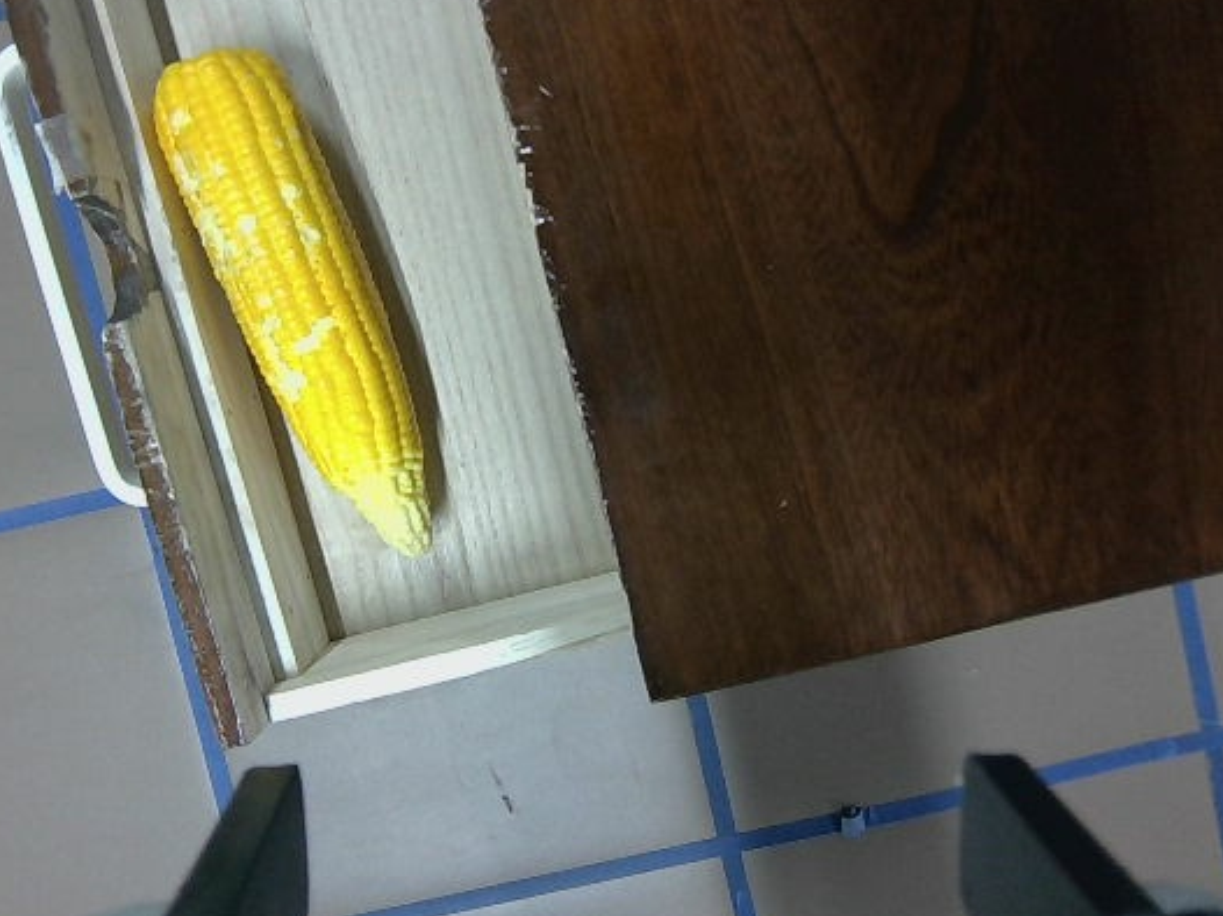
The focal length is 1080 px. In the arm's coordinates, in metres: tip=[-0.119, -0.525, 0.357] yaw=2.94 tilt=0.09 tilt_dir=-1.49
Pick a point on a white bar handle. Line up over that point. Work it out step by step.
White bar handle: at (66, 312)
Going straight down, the gripper lands at: (595, 529)
Offset right in the picture: about -0.184 m
Offset up in the picture: about 0.083 m
Picture right, in the arm's axes = (cos(yaw), sin(yaw)) = (cos(2.94), sin(2.94)) = (-0.980, 0.200)
Picture up, in the arm's axes = (-sin(yaw), cos(yaw)) = (-0.200, -0.980)
Move = offset right * picture right + offset up * picture up = -0.184 * (-0.980, 0.200) + 0.083 * (-0.200, -0.980) = (0.164, -0.118) m
Goal = tip + move = (-0.119, -0.525) + (0.164, -0.118) = (0.045, -0.643) m
Distance to move = sqrt(0.164^2 + (-0.118)^2) = 0.202 m
Lined up before moving (within 0.02 m)? 0.202 >= 0.02, so no
